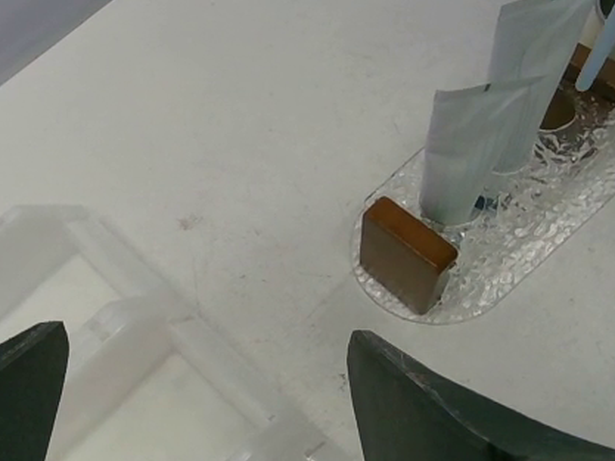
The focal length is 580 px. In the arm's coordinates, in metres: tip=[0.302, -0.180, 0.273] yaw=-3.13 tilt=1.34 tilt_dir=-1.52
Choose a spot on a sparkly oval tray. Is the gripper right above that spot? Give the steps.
Sparkly oval tray: pixel (543, 186)
Where the gripper would land: (274, 455)
Gap right in the picture ~ 0.187 m
Gap up in the picture ~ 0.183 m
Picture right, in the arm's axes = (cos(yaw), sin(yaw)) = (cos(-3.13), sin(-3.13)) = (-1.000, -0.012)
Picture up, in the arm's axes = (-sin(yaw), cos(yaw)) = (0.012, -1.000)
Move = gap right * picture right + gap up * picture up = 0.187 * (-1.000, -0.012) + 0.183 * (0.012, -1.000) = (-0.185, -0.185) m
Goal = tip + move = (0.302, -0.180) + (-0.185, -0.185) = (0.117, -0.365) m
Distance to move = sqrt((-0.185)**2 + (-0.185)**2) = 0.262 m
Lined up (within 0.02 m)? 0.262 >= 0.02, so no
